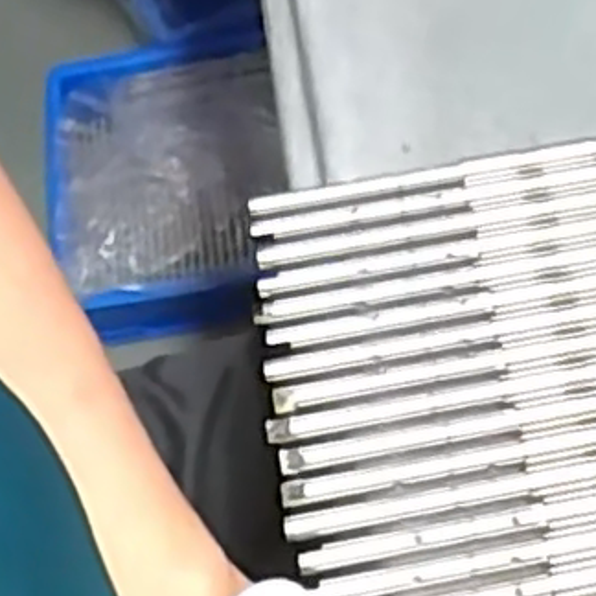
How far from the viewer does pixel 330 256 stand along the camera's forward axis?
361 millimetres

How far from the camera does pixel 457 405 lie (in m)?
0.336

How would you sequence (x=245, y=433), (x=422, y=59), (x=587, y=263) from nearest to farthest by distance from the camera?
(x=587, y=263) → (x=422, y=59) → (x=245, y=433)

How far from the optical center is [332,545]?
32.0cm

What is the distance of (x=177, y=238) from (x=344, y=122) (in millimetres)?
728

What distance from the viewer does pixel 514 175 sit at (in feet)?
1.197

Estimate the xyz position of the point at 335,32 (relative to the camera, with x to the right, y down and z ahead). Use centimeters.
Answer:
(1.4, -9.9, 40.7)

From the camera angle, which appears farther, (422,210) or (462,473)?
(422,210)

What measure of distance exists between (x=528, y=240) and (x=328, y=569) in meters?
0.125

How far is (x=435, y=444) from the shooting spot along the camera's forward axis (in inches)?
13.01

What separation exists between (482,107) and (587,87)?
3.7 centimetres

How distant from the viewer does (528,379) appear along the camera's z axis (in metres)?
0.334

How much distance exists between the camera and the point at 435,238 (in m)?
0.360

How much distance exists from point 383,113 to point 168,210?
2.455 feet

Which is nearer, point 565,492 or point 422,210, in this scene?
point 565,492

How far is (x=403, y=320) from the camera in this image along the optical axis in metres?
0.349

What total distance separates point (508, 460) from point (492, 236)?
3.03 inches

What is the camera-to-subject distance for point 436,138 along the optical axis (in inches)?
14.82

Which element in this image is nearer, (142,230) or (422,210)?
(422,210)

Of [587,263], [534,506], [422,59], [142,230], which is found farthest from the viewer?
[142,230]

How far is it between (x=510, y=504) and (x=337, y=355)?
7.1 centimetres

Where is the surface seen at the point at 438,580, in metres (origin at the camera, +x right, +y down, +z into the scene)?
(0.040, 0.081, 0.312)

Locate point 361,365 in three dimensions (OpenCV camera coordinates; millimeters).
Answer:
(20, 21, 343)
